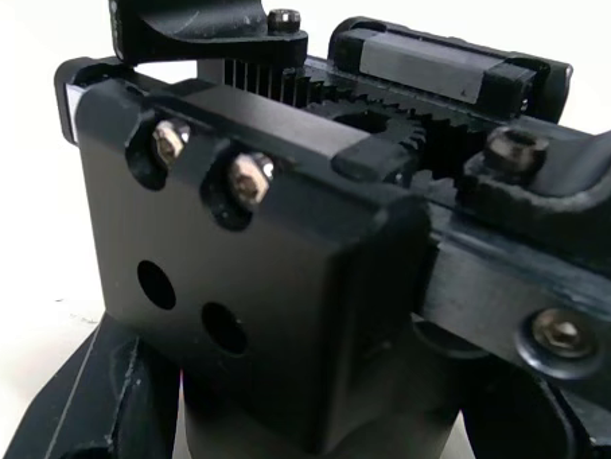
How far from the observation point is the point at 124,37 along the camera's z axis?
0.07 meters

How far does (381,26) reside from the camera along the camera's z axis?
0.08 metres

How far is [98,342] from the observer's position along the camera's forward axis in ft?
0.21

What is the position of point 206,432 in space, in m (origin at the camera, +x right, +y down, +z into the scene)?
(-0.015, 0.031, 0.078)

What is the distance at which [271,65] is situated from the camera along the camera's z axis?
7.4 centimetres

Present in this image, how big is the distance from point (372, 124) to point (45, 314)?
86mm

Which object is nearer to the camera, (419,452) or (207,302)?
(207,302)

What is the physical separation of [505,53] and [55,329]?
0.327 ft

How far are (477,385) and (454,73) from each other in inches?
1.67

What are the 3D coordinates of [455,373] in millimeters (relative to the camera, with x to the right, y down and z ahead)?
(19, 18, 68)

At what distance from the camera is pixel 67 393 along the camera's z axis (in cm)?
5.9

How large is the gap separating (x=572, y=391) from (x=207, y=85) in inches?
2.00

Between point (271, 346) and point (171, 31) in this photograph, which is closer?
point (271, 346)

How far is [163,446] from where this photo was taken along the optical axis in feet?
0.24

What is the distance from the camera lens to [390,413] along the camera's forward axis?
0.07 meters

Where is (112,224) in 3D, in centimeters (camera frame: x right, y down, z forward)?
(-2.2, -0.1, 6.0)

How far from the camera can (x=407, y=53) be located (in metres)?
0.07

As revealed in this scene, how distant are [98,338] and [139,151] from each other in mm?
25

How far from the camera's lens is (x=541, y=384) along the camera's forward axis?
0.07 metres
